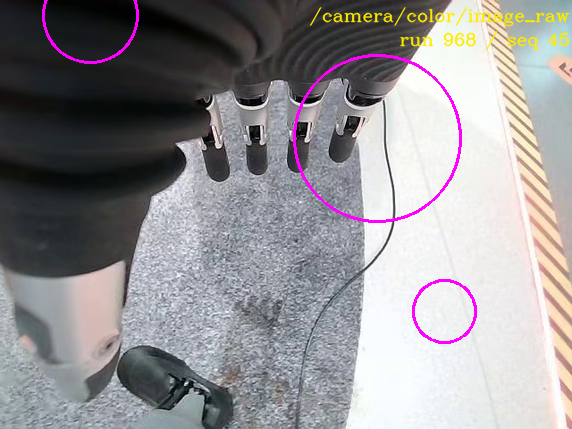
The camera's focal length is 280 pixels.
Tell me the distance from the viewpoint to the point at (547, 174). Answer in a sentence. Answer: The depth is 31.3 inches.
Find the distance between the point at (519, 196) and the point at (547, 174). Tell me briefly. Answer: Around 5.8 inches, point to point.
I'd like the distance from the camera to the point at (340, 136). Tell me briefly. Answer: Depth: 6.7 inches.
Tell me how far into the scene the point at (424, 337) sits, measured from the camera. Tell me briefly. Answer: Estimated at 22.5 inches.
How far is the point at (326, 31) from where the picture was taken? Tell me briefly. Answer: Approximately 3.2 inches.
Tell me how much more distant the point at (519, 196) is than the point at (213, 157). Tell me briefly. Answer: 22.6 inches behind.
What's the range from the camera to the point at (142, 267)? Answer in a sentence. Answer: That's 20.8 inches.
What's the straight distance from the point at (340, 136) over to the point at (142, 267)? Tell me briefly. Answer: 18.7 inches or so.
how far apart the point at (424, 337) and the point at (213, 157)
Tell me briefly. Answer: Somewhere around 23.1 inches.
